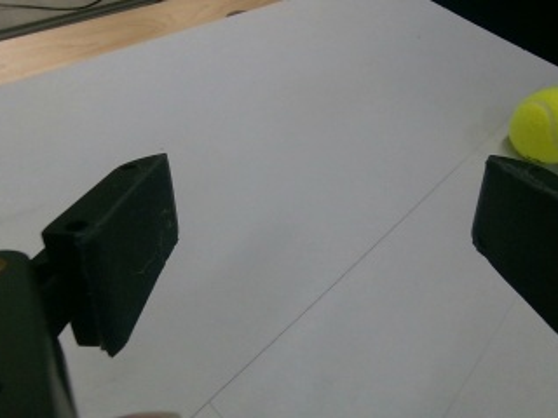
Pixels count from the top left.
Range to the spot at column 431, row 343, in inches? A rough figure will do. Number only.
9

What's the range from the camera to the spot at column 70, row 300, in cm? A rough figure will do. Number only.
7

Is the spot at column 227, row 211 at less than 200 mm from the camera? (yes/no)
No.

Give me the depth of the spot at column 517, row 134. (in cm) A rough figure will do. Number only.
32

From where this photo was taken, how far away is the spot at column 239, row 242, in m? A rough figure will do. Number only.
0.25

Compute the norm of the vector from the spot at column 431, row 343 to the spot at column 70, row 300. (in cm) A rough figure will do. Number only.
21

